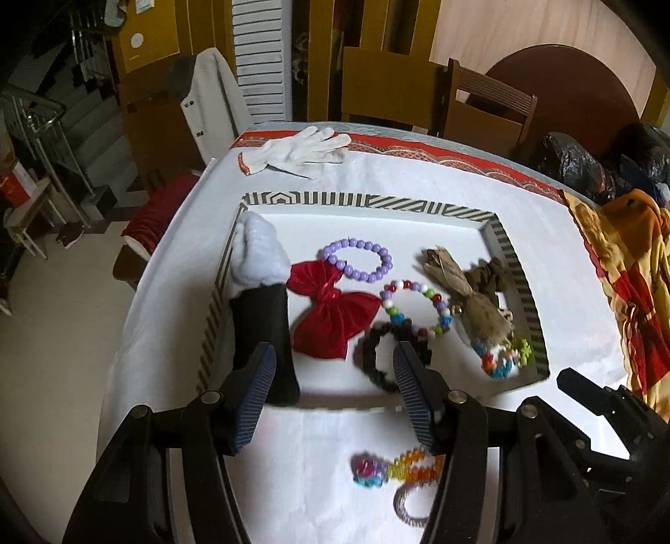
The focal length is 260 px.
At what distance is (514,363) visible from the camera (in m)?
0.223

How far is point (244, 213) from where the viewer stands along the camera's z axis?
251 mm

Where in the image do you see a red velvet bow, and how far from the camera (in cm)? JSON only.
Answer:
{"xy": [331, 314], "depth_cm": 22.7}

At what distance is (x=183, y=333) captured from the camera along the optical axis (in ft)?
0.738

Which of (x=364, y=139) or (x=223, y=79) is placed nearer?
(x=364, y=139)

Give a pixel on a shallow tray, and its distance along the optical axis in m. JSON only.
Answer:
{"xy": [369, 200], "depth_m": 0.292}

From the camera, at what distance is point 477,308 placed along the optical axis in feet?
0.750

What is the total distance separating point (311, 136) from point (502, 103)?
2.513ft

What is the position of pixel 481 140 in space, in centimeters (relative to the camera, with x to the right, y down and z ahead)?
(53.4, -51.5, 73.1)

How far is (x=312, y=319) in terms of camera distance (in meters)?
0.224

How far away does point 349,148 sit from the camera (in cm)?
41.2

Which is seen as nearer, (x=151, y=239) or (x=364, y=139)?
(x=364, y=139)

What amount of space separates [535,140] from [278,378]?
106.3cm

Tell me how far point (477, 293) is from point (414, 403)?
0.194 meters

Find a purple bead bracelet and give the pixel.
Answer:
(359, 260)

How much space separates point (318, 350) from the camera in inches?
8.27

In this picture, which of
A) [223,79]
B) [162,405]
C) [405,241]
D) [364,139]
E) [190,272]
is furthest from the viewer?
[223,79]

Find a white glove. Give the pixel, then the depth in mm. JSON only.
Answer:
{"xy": [297, 153], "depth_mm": 378}

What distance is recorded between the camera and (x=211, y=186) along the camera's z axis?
0.342 meters

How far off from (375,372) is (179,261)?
0.826 ft

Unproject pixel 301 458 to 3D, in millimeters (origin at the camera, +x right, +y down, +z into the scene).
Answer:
(-29, 148, 177)
